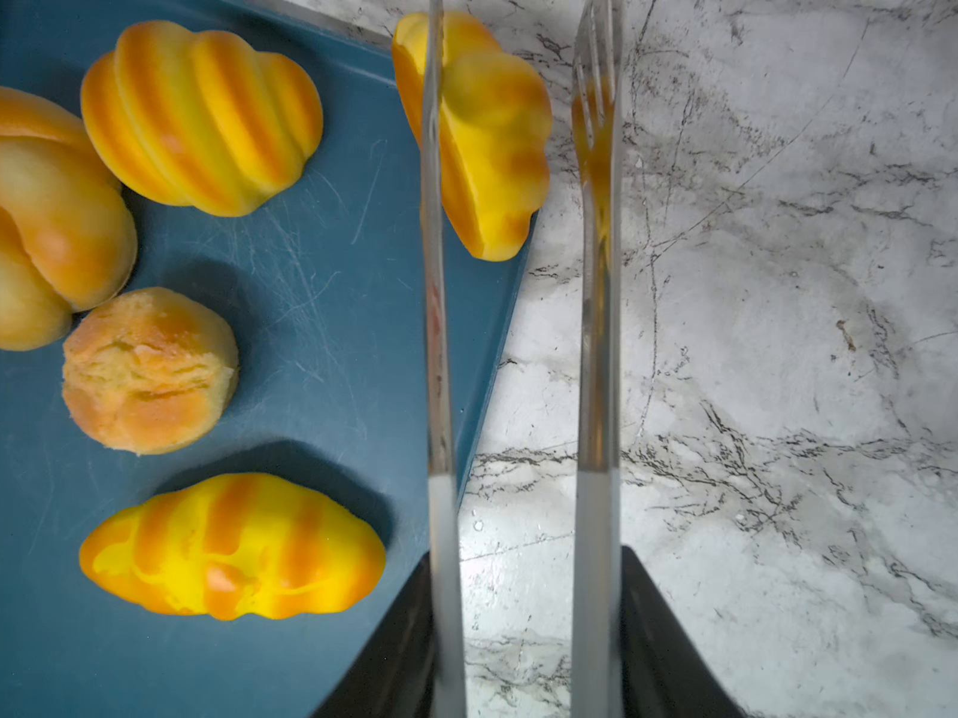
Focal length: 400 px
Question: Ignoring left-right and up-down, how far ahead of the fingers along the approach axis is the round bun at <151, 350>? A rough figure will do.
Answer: 8 centimeters more.

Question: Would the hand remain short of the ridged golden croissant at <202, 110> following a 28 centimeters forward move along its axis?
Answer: No.

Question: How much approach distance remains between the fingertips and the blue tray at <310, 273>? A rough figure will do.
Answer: That'd be 13 centimeters.

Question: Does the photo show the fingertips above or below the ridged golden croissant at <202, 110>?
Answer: In the photo, the fingertips are below the ridged golden croissant at <202, 110>.

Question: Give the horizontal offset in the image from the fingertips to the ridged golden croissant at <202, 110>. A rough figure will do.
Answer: 13 centimeters left.

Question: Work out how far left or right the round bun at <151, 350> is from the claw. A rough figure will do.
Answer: That's 15 centimeters left.

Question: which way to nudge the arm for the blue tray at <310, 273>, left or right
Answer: For the blue tray at <310, 273>, it's left.

